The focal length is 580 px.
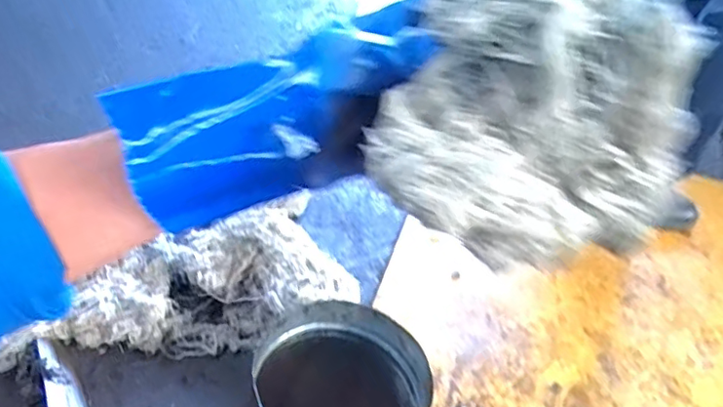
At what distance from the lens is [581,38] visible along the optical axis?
9.99 inches

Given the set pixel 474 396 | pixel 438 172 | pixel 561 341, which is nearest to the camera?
pixel 438 172

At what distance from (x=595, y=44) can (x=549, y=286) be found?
1.08 meters

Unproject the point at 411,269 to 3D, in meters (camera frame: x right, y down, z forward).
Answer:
(0.092, 0.138, 1.223)

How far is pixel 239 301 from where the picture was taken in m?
1.02

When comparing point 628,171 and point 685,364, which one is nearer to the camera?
point 628,171

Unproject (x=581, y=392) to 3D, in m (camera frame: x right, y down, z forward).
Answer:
(0.366, 0.329, 1.080)

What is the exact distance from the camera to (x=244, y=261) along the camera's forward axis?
1047mm

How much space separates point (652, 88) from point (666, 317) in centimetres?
110.7

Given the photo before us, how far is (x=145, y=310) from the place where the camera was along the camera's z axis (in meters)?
0.95

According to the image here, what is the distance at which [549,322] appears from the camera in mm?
1193

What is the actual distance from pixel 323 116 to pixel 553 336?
3.247 feet

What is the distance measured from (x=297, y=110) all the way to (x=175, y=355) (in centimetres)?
80.7

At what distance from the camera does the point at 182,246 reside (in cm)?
105.5

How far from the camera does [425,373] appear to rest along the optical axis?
36.10 inches

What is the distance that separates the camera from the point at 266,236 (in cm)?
106.2

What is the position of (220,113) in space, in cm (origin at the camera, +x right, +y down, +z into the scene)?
(-7.5, -4.7, 29.4)

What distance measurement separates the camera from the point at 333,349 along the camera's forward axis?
0.95 metres

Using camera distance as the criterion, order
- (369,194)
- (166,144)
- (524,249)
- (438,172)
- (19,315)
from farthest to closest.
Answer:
1. (369,194)
2. (19,315)
3. (166,144)
4. (524,249)
5. (438,172)

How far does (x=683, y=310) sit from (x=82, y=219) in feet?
4.07

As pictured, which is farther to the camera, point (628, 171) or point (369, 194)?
point (369, 194)

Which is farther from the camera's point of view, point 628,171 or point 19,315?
point 19,315

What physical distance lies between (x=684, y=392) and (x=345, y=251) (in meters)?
0.64
